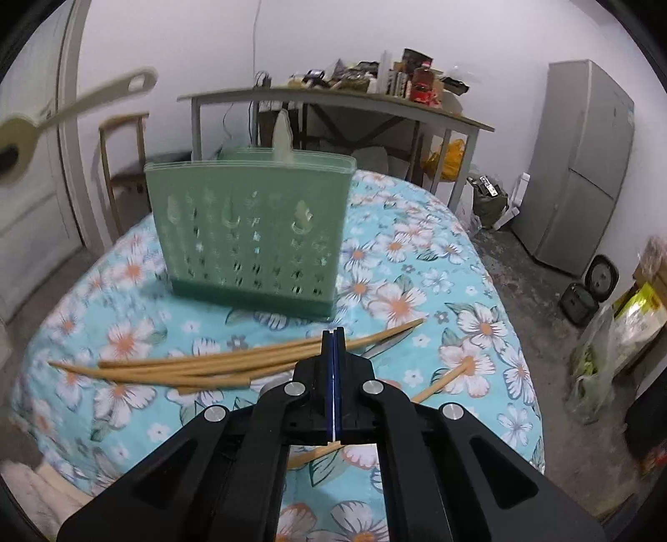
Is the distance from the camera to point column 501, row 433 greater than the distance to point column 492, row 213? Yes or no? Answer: No.
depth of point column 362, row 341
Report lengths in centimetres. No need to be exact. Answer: 22
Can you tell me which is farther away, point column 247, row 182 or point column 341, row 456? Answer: point column 247, row 182
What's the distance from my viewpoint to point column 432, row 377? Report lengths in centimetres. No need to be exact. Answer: 20
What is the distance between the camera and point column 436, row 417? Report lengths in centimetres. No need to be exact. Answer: 7
